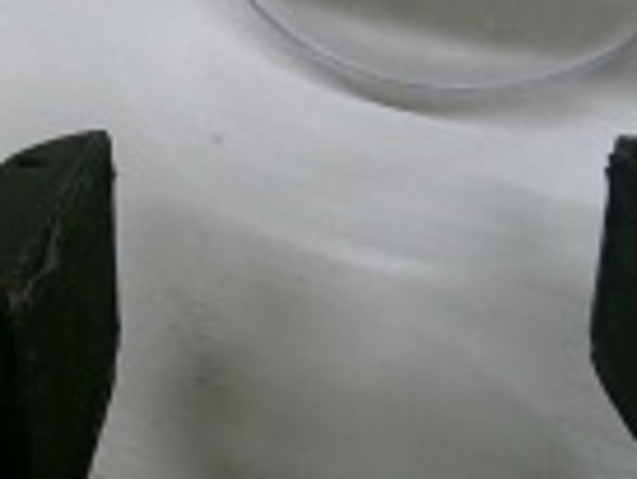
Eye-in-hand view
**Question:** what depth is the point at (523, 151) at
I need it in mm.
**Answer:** Roughly 137 millimetres from the viewpoint.

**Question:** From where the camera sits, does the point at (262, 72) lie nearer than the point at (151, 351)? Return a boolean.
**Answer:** False

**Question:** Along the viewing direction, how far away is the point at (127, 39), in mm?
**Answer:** I'd estimate 148 millimetres.

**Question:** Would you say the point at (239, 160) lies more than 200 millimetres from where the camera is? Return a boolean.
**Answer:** False

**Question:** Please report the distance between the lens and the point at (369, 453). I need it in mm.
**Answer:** I'd estimate 116 millimetres.

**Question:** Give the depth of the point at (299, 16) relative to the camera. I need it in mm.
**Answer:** Close to 144 millimetres.

